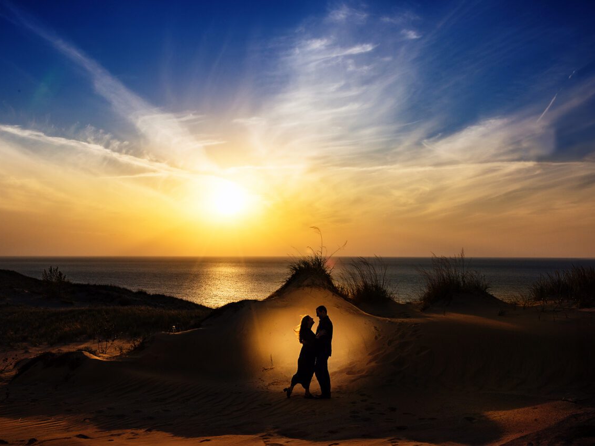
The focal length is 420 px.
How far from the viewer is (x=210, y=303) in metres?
41.6

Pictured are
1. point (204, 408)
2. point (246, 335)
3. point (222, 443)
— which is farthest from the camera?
point (246, 335)

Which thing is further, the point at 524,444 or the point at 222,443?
the point at 222,443

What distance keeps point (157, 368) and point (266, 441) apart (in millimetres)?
6479

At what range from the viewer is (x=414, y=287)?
171ft

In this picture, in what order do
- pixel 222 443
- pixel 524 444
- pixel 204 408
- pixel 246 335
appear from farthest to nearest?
pixel 246 335 > pixel 204 408 > pixel 222 443 > pixel 524 444

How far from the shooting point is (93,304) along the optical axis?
27299mm

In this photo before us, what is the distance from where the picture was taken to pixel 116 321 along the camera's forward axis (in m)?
17.9

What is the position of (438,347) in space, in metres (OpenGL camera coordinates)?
(3.47, -3.08, -10.19)

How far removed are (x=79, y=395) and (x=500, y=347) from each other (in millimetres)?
9875

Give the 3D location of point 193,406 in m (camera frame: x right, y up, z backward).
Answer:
(-2.11, -3.74, -8.43)

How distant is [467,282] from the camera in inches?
625

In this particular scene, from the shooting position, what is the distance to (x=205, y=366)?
11508 mm

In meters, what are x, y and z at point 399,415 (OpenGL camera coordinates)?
(1.75, -3.32, -7.14)

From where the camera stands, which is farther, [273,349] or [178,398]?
[273,349]

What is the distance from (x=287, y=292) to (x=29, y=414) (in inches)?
316

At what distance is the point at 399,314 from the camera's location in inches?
551

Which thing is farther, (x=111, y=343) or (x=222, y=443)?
(x=111, y=343)

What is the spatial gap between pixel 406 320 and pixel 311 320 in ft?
15.0

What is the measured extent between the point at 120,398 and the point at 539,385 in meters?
9.01

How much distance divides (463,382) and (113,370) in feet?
27.9

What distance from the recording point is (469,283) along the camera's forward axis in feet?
51.5

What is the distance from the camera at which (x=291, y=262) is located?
16.7 metres
